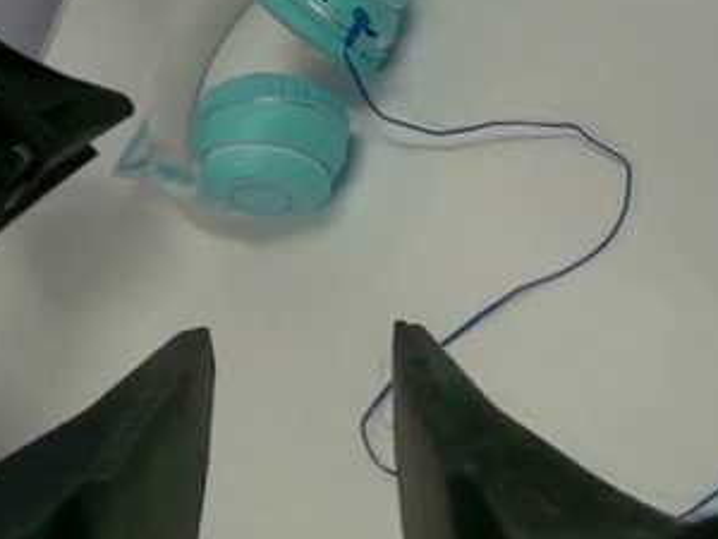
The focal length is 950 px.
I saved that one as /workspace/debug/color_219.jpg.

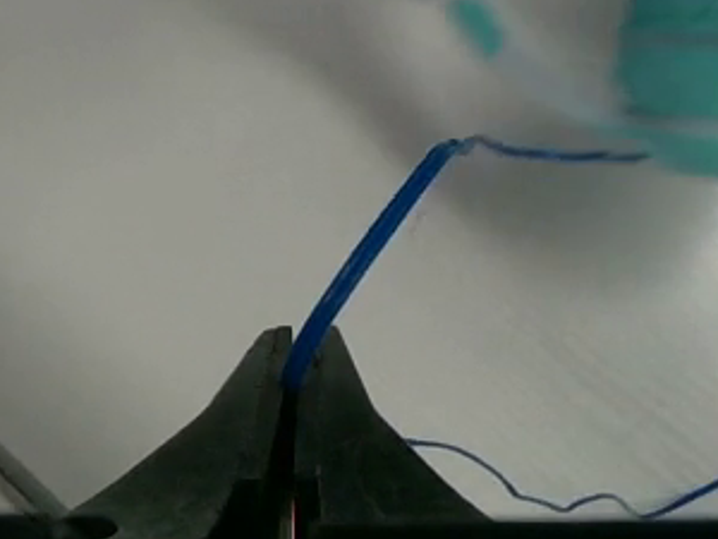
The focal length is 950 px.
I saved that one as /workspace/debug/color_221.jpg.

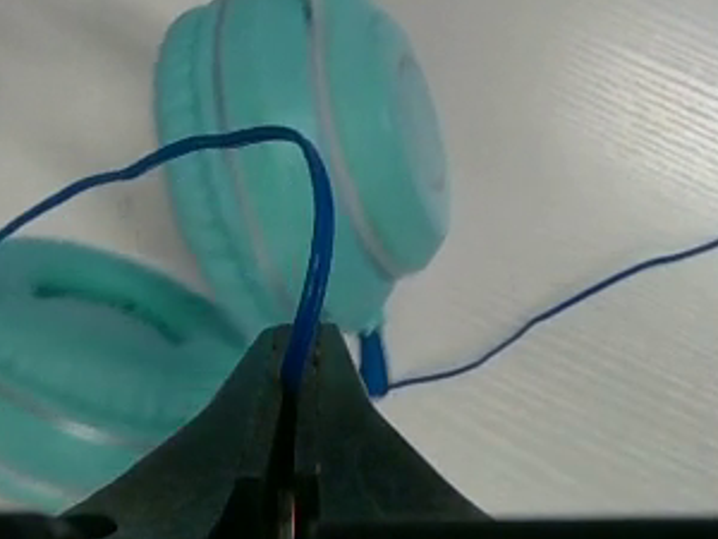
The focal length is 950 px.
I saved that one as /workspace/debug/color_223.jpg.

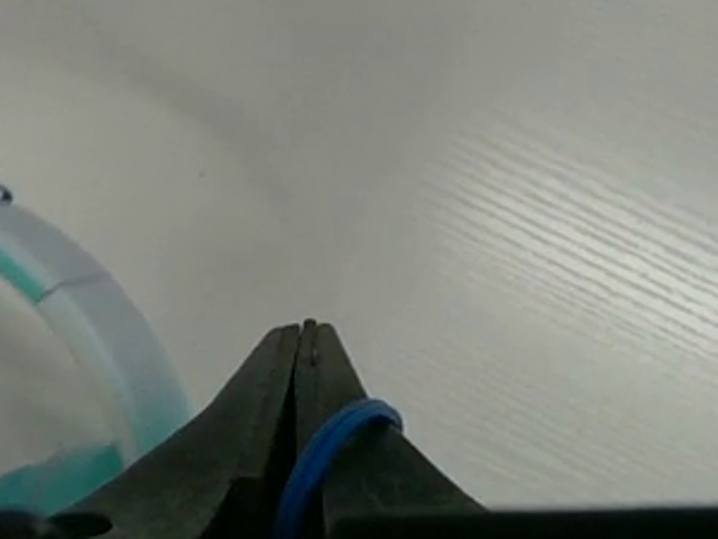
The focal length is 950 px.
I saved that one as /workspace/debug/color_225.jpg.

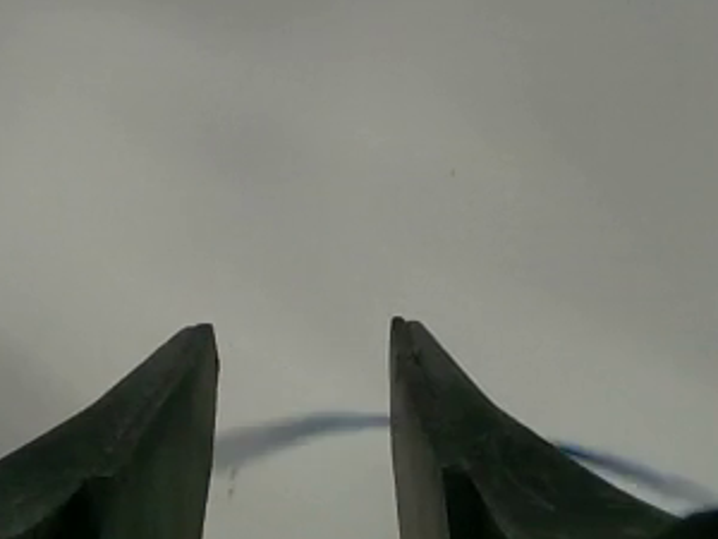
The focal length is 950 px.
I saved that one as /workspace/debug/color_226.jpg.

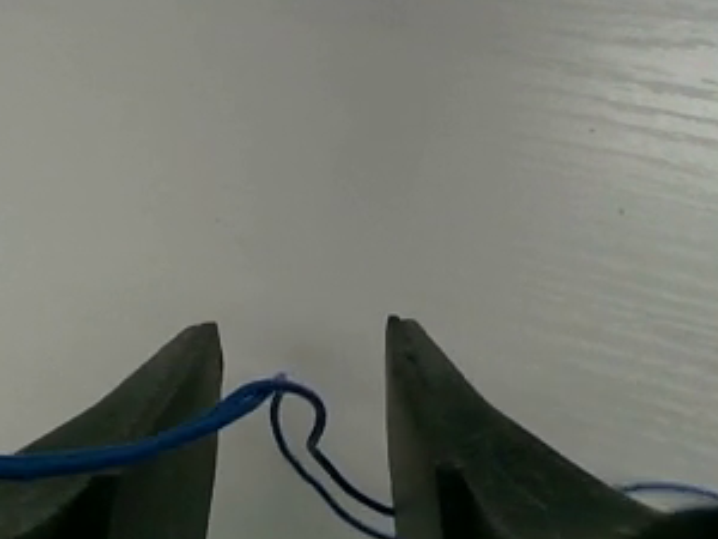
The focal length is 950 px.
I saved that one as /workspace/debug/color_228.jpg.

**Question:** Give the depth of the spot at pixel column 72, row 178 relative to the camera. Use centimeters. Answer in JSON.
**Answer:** {"result_cm": 22.7}

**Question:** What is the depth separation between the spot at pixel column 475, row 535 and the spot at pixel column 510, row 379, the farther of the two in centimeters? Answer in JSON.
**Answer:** {"result_cm": 13.3}

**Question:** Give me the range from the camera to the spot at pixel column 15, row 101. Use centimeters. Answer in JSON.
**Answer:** {"result_cm": 23.1}

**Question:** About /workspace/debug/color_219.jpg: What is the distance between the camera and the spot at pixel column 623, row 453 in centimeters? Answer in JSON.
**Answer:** {"result_cm": 37.8}

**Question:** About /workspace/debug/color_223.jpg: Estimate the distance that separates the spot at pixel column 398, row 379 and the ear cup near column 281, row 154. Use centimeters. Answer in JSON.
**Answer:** {"result_cm": 17.5}

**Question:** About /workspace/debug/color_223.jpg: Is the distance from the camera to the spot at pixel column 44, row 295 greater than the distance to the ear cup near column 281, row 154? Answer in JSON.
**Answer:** {"result": true}

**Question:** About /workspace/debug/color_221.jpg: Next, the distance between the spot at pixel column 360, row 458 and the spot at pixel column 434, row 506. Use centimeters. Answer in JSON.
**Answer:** {"result_cm": 1.2}

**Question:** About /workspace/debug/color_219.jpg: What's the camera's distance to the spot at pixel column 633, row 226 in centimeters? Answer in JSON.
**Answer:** {"result_cm": 40.0}

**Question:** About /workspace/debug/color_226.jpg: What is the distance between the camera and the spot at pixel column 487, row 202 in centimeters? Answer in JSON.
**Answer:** {"result_cm": 30.8}

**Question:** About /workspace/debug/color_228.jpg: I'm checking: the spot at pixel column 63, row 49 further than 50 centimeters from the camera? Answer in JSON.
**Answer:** {"result": false}

